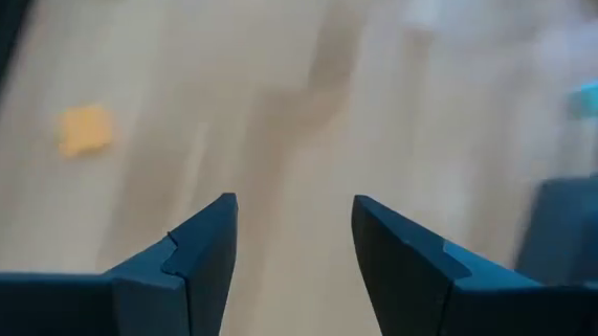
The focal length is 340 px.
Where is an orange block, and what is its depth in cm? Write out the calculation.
Position in the image: (87, 133)
Opposite edges: (80, 106), (88, 152)
Size in the image = sqrt((88 - 80)**2 + (152 - 106)**2) = 47 px
Real size ~ 3.5 cm
Depth = focal length * real size / size in the image = 340 * 3.5 / 47 = 25.3 cm
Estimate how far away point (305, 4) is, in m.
0.36
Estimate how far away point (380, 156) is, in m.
0.37
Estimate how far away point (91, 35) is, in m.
0.29
